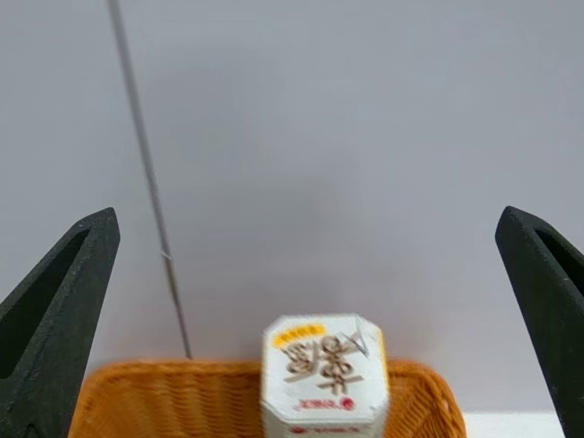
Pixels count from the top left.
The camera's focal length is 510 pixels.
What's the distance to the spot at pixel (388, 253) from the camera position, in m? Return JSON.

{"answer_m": 0.361}

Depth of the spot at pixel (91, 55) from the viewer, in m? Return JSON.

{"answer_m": 0.269}

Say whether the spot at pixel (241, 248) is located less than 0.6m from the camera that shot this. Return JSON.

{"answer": true}

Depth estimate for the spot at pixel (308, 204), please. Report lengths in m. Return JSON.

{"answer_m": 0.334}

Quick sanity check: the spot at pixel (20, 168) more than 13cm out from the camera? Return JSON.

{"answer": true}

